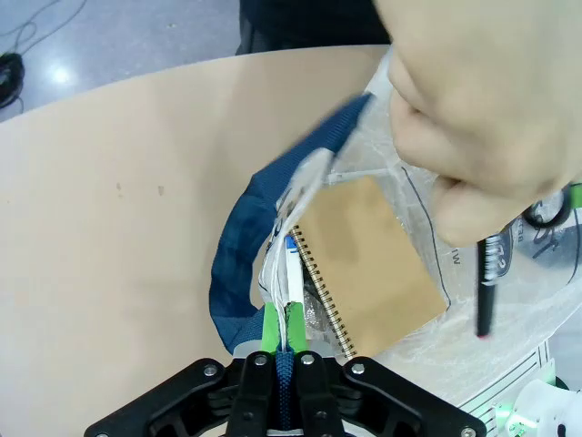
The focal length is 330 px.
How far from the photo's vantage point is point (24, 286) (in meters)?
0.311

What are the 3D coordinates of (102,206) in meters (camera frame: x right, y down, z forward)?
(-0.217, -0.023, 0.352)

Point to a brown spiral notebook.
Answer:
[373, 268]

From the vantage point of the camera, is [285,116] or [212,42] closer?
[285,116]

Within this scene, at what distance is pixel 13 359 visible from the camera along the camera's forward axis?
0.287 m

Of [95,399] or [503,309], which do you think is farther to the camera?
[503,309]

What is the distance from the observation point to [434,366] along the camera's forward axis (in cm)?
40.2

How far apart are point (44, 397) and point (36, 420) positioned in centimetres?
4.1

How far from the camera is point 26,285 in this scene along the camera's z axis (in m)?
0.312

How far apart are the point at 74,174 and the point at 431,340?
1.708ft

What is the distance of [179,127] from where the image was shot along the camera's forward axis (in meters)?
0.390

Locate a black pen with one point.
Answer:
(489, 283)

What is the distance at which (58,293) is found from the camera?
320 mm

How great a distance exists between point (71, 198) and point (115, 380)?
0.731ft

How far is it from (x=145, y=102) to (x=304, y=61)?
0.769 ft

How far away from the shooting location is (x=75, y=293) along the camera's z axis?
32.4 centimetres

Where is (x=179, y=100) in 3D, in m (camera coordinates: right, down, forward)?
(-0.137, -0.164, 0.397)

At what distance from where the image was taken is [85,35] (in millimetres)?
1345
